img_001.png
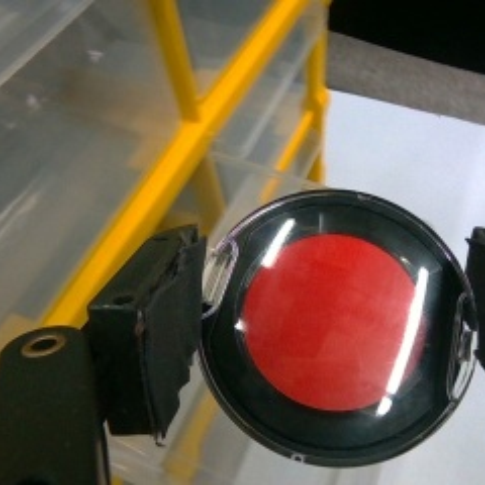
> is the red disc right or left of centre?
Right
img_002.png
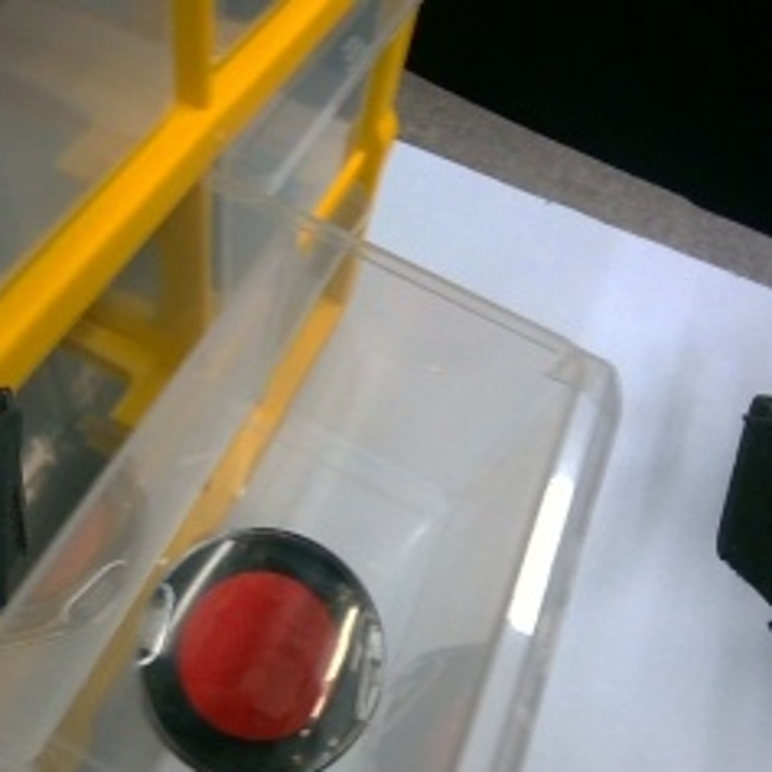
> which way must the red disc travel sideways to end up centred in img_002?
Right
